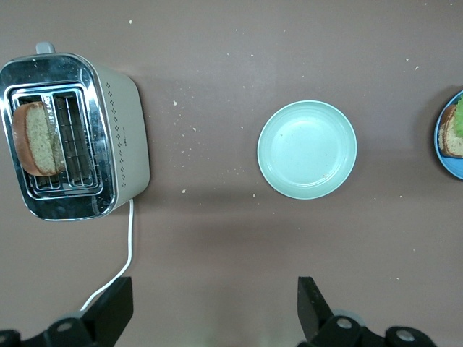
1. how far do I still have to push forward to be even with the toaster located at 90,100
Approximately 24.8 centimetres.
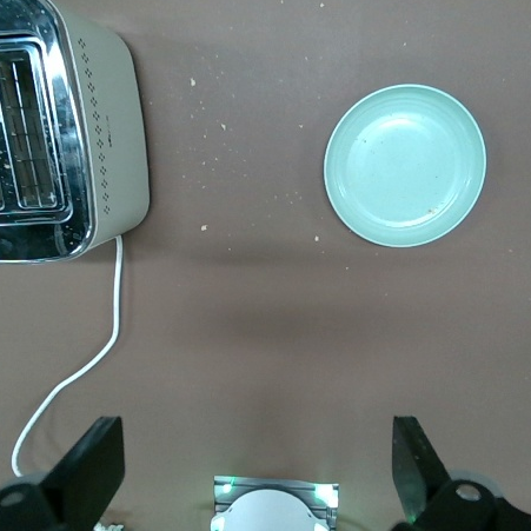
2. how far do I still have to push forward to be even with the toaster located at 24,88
Approximately 27.8 centimetres.
